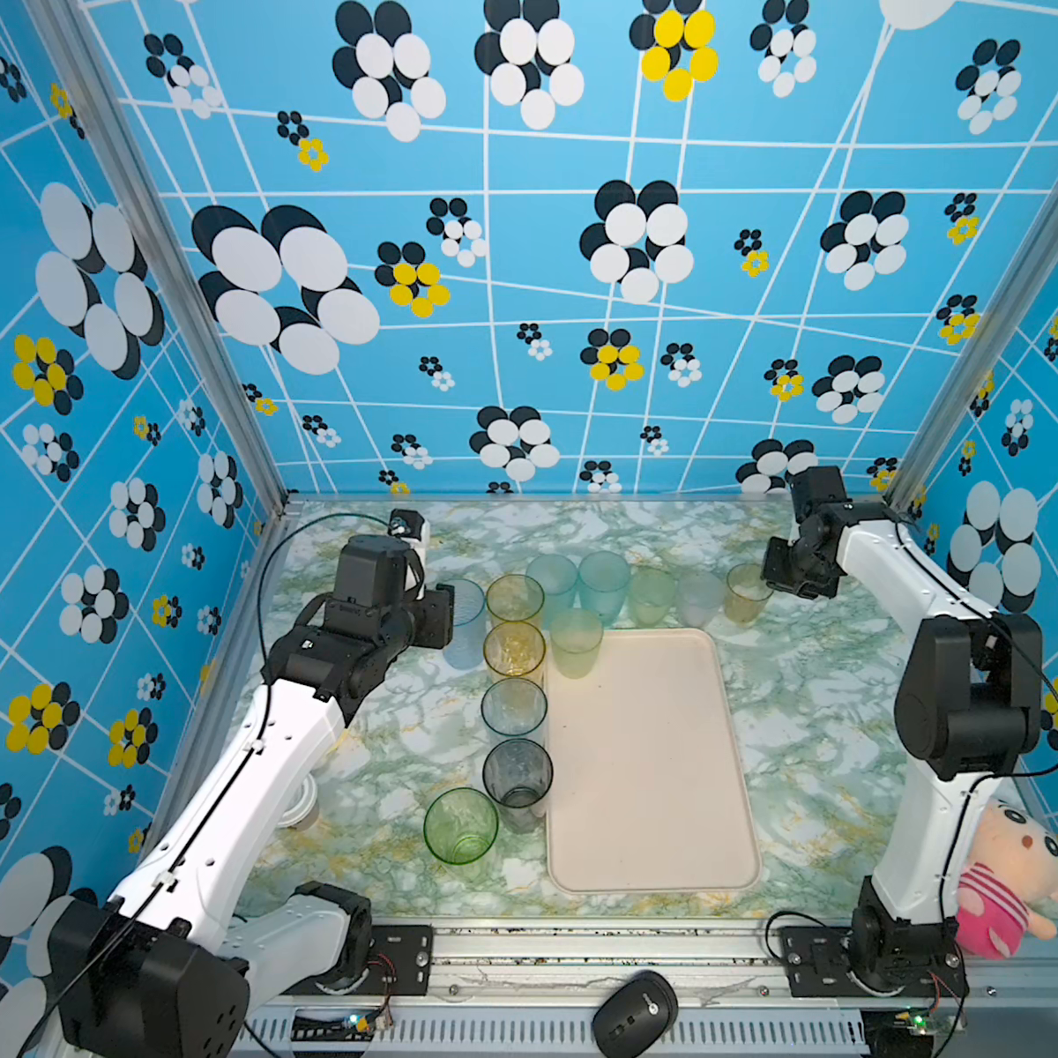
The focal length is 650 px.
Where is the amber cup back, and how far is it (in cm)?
(525, 599), 97.4 cm
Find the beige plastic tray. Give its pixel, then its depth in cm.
(622, 786), 87.9 cm
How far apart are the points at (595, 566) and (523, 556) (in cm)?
19.8
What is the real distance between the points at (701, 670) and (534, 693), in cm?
30.9
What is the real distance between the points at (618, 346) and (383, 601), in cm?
63.8
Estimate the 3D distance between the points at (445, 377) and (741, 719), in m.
0.713
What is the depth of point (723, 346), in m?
1.032
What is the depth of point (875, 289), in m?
0.952
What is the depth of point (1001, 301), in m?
0.941
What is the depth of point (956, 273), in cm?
93.2
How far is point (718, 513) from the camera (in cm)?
121.3
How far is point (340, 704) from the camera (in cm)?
52.3
